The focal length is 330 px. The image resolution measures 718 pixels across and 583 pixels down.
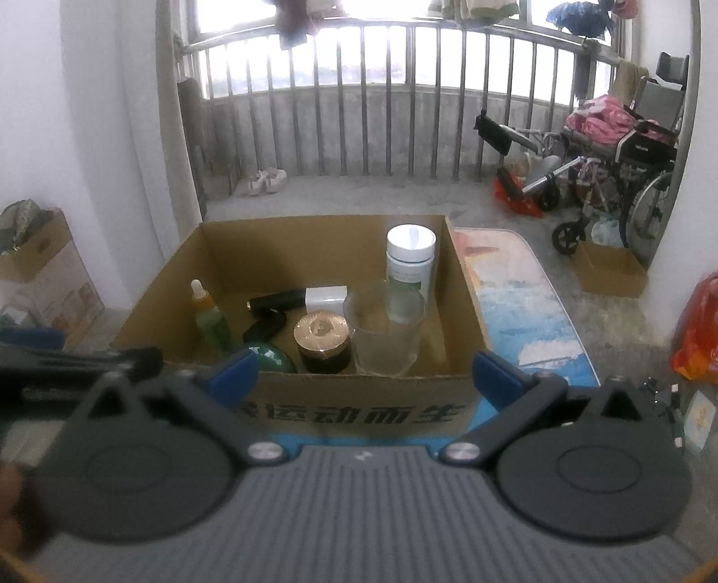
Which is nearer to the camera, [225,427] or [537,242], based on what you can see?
[225,427]

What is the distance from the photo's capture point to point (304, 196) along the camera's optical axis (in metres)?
2.011

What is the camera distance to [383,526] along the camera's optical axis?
42mm

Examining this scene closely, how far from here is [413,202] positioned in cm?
187.2

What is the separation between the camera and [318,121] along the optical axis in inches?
81.53

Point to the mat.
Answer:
(516, 287)

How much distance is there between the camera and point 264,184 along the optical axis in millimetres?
2070

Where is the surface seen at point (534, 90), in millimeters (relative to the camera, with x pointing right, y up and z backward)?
(1063, 1210, -1674)

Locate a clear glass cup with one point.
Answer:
(386, 332)

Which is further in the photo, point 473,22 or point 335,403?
point 473,22

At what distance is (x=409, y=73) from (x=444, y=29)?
1.241ft

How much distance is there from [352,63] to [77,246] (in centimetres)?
182.5

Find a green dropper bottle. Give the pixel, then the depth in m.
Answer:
(211, 321), 0.343 m

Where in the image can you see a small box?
(606, 269)

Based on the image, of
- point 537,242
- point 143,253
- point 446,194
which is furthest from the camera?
point 446,194

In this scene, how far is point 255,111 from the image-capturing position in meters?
2.060

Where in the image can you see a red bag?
(698,341)

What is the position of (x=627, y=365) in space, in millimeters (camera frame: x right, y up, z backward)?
(890, -280, -867)

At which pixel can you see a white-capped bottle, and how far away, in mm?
(409, 260), 341 mm

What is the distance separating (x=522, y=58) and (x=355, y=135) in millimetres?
1222

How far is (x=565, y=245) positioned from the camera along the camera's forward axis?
135.5 cm

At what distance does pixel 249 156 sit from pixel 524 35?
205.8 centimetres

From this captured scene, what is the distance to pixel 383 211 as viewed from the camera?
179.6cm
